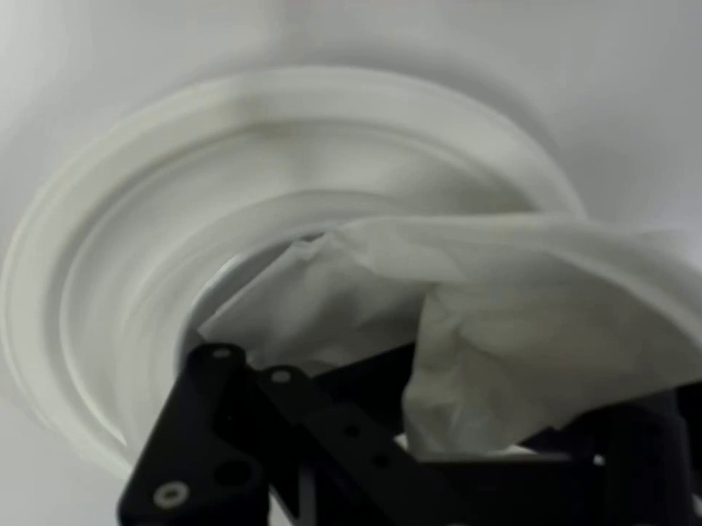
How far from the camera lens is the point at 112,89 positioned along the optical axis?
4.40 inches

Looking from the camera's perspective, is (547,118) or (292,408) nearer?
(292,408)

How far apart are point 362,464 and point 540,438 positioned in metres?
0.054

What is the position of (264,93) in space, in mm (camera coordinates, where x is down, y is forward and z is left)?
(-37, 116, 19)

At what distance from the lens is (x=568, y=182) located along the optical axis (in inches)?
5.34

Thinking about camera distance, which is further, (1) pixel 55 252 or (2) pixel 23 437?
(2) pixel 23 437

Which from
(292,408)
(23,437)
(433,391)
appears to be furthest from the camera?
(23,437)

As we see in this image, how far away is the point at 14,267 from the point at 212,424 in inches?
2.86

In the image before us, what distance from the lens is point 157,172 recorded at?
12.3 centimetres

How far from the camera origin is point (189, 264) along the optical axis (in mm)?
141

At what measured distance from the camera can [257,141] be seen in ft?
0.406

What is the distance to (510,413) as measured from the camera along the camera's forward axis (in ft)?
0.389

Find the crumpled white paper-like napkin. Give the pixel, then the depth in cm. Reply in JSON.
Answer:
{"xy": [553, 321], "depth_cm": 12.6}

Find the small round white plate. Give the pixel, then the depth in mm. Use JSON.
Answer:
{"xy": [32, 292], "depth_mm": 134}

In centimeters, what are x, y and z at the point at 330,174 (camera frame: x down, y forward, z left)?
(-2.2, 13.3, 0.5)

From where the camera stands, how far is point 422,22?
11.1cm

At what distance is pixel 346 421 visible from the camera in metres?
0.093

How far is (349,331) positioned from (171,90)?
0.077 m

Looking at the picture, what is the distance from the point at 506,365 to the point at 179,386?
0.072 m
